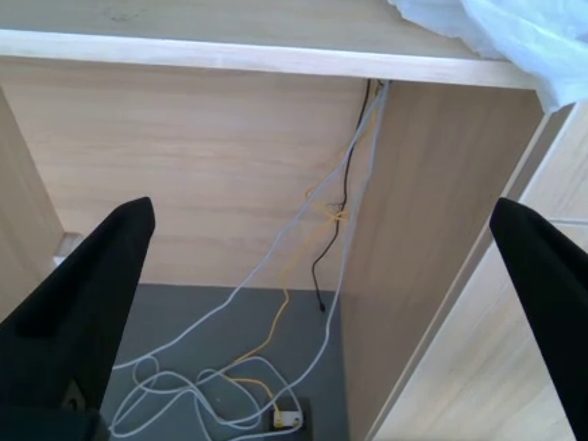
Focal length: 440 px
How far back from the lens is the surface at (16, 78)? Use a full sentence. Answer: The depth at the surface at (16, 78) is 89.1 centimetres.
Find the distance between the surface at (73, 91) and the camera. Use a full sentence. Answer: The distance from the camera to the surface at (73, 91) is 90.7 centimetres.
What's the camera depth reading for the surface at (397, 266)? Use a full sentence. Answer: The surface at (397, 266) appears at a camera distance of 78.2 centimetres.
